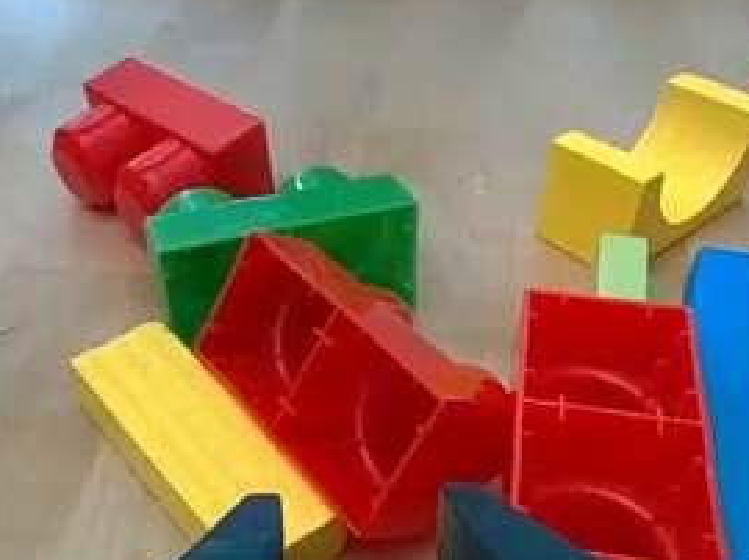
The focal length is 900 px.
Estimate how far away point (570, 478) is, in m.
0.152
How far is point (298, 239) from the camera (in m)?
0.207
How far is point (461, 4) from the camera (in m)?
0.375
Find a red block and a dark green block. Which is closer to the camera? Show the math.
Red block: pixel (384, 414), depth ≈ 16.8 cm
Dark green block: pixel (353, 214), depth ≈ 20.8 cm
Compare the depths: 16.8 < 20.8
Closer to the camera: red block
